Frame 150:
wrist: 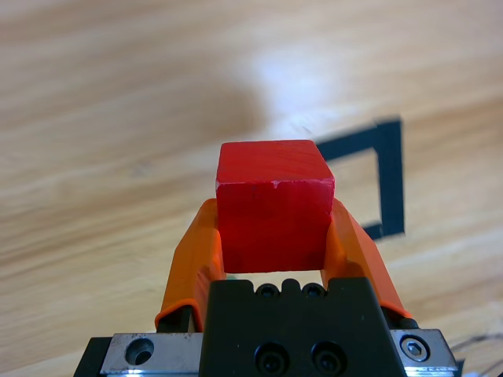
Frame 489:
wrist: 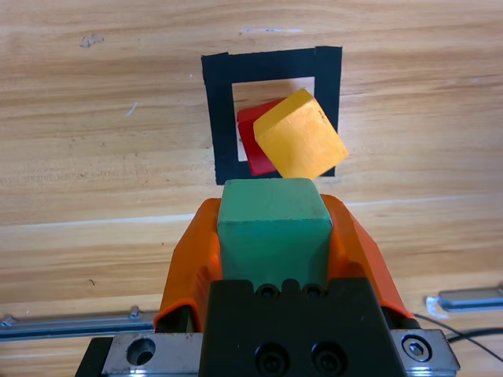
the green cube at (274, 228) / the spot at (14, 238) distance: 29.0 centimetres
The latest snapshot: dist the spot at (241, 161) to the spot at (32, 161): 17.4 centimetres
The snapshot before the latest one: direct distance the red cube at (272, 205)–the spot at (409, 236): 19.6 centimetres
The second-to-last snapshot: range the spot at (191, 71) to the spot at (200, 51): 1.3 centimetres
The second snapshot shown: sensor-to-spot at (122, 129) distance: 24.5 centimetres
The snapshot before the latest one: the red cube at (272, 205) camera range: 11.2 centimetres
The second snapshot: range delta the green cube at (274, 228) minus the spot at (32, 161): -14.4 centimetres
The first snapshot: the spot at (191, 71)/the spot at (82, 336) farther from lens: The spot at (82, 336)
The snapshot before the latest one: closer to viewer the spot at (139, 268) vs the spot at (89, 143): The spot at (89, 143)
